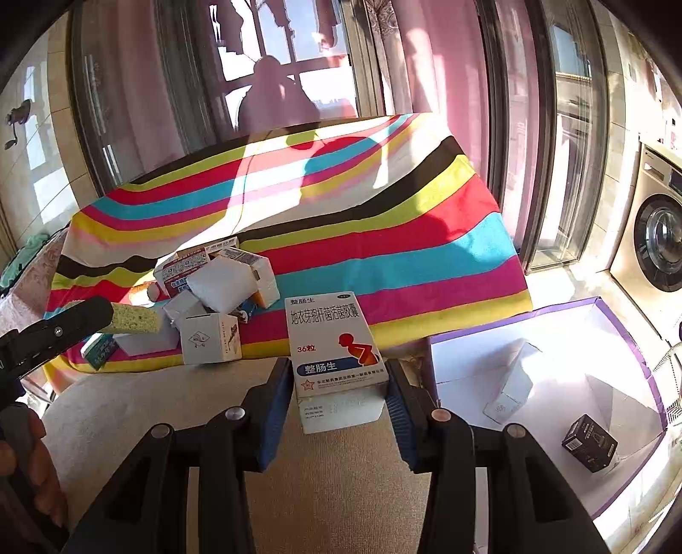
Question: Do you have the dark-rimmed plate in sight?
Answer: no

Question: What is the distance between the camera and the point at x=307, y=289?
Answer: approx. 283 mm

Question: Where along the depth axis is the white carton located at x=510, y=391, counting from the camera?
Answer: approx. 231 mm

